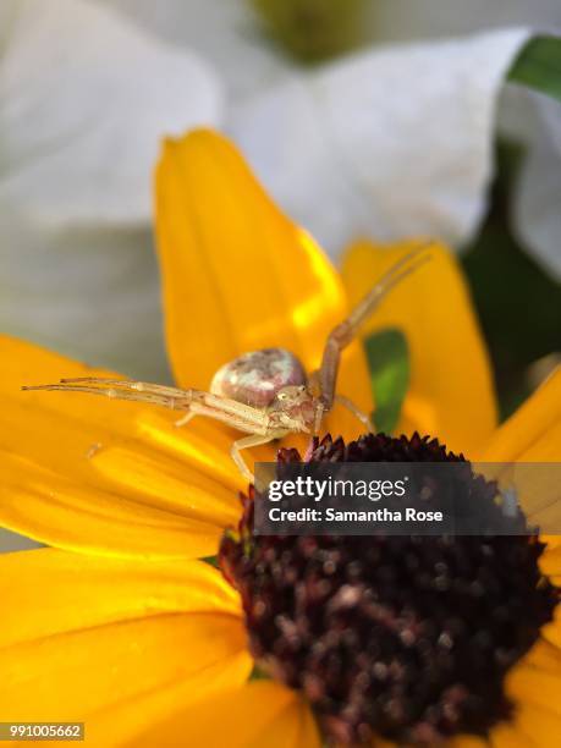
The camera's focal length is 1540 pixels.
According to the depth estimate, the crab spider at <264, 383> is six centimetres from the camera.
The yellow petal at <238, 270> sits seven centimetres from the camera.
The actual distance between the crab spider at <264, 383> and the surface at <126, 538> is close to one centimetre.
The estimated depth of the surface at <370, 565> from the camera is six centimetres.
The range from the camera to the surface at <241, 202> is seven centimetres.
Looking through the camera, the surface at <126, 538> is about six centimetres away.
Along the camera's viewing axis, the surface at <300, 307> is seven centimetres out.
